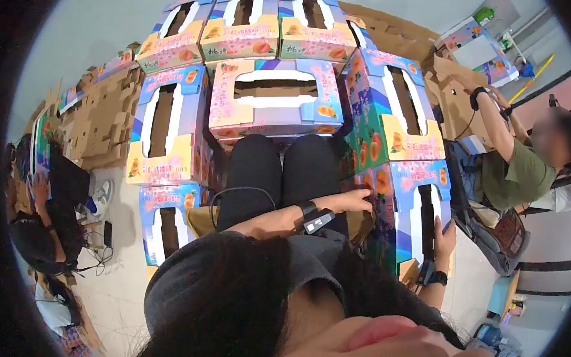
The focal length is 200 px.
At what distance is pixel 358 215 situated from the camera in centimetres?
52.3

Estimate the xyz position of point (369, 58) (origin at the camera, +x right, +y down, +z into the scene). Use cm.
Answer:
(25.7, -38.1, 49.1)

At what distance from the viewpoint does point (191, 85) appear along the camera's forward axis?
0.527m

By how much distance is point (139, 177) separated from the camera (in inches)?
18.16

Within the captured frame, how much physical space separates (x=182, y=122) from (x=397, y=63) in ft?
2.373

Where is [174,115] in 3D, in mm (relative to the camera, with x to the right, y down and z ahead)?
(-347, -190, 509)

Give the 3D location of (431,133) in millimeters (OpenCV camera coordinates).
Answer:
(449, -139, 470)

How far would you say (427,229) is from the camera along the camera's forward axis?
434 mm

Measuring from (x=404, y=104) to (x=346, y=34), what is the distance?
32.3 centimetres

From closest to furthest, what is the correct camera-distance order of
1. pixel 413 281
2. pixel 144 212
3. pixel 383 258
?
pixel 413 281 < pixel 383 258 < pixel 144 212

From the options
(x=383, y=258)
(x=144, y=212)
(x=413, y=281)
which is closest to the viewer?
(x=413, y=281)

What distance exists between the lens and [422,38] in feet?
3.032

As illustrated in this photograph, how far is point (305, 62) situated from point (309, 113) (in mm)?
204

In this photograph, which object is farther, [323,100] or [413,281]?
[323,100]

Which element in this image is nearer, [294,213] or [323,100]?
[294,213]

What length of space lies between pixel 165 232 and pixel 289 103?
668 millimetres

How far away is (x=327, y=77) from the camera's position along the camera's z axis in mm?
567

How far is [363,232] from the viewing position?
525 millimetres

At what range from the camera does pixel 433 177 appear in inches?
17.70

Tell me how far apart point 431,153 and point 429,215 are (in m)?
0.186

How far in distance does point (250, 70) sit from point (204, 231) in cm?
49.1

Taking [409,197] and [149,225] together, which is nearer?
[409,197]

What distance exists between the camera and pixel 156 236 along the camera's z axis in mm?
523
